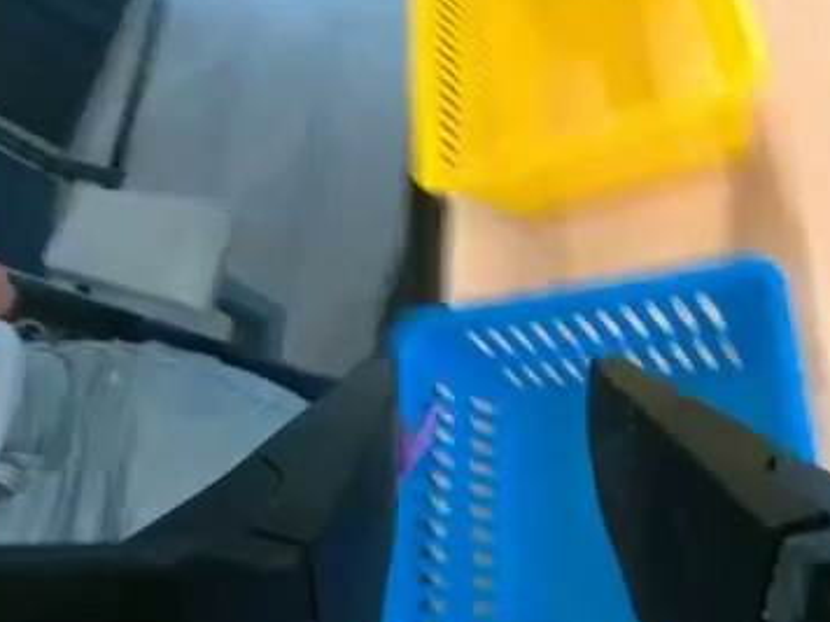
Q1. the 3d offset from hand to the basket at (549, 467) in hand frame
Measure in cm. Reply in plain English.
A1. Move 2.9 cm to the right, 10.0 cm down and 11.7 cm forward.

